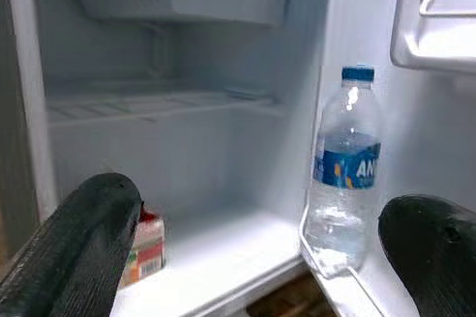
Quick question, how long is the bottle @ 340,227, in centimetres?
23.7 centimetres
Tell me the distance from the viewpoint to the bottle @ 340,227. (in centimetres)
44.3 centimetres
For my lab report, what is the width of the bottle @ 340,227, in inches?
2.4 inches
